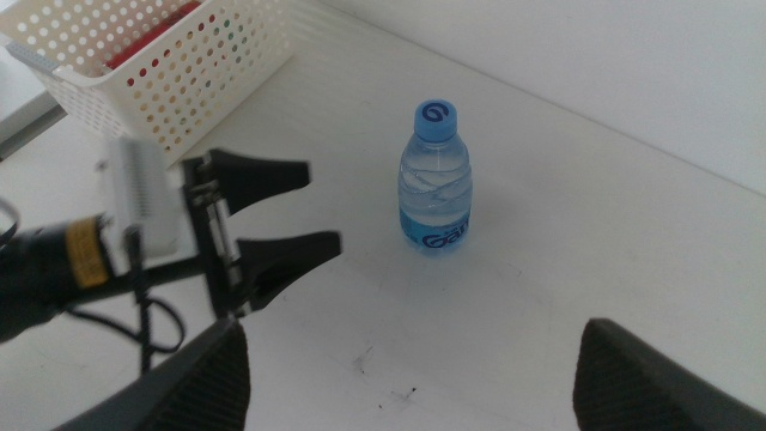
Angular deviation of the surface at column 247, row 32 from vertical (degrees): 5°
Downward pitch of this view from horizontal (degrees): 55°
